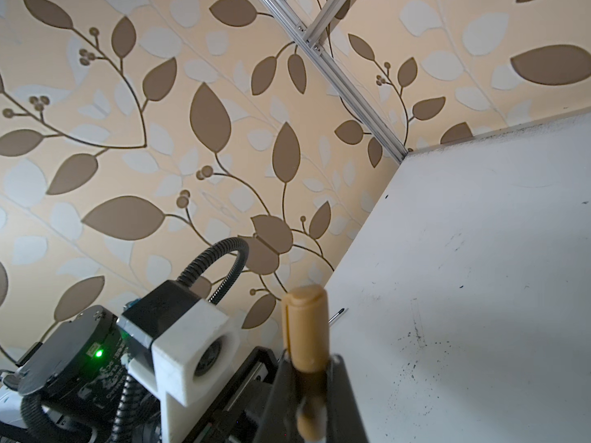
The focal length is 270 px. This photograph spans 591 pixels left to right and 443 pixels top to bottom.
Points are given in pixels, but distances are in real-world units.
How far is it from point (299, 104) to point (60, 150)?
55.9 centimetres

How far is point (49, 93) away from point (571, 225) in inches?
36.93

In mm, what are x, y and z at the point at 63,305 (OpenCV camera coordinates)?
(-493, 167, 612)

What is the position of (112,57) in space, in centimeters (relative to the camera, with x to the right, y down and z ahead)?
(-39.9, -33.9, 61.7)

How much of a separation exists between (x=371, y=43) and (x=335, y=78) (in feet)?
0.51

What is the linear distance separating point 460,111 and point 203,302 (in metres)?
0.70

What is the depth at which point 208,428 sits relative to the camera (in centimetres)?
16.0

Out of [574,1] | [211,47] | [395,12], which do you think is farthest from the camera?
[211,47]

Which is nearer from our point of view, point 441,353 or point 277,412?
point 277,412

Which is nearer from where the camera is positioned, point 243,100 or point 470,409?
point 470,409

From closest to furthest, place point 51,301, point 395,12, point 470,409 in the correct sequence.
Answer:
point 470,409
point 395,12
point 51,301

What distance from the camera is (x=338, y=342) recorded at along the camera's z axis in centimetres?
56.3

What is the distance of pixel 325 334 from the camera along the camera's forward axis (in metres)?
0.09

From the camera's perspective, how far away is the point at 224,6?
69.1 centimetres

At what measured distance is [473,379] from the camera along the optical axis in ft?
1.08

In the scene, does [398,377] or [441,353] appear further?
[398,377]

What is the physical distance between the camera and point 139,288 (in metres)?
0.66

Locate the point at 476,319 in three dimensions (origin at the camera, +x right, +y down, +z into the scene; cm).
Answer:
(25.5, 12.9, 37.1)

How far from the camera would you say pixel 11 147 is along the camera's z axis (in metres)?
0.57

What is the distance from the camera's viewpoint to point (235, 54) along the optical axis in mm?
705

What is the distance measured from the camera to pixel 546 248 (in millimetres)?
352

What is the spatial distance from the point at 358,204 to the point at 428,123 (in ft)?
0.94

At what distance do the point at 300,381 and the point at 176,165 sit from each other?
67.3cm
